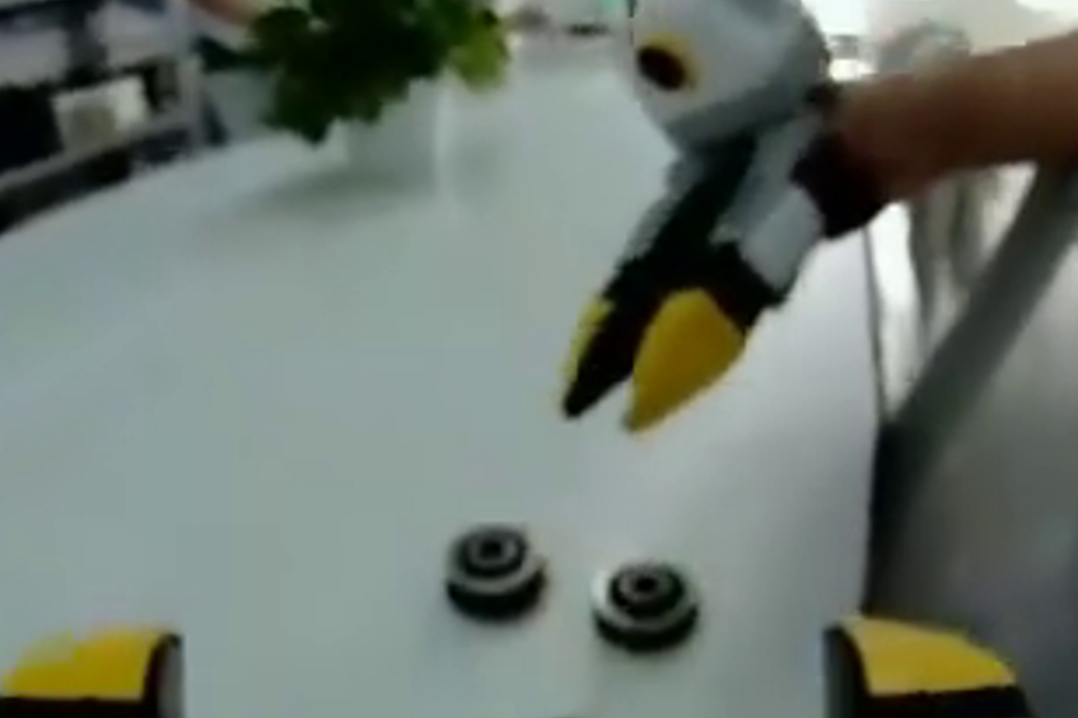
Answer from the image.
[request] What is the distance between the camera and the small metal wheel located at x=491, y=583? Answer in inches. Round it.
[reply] 11 inches.
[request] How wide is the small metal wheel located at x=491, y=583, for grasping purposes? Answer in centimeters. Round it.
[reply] 4 centimeters.
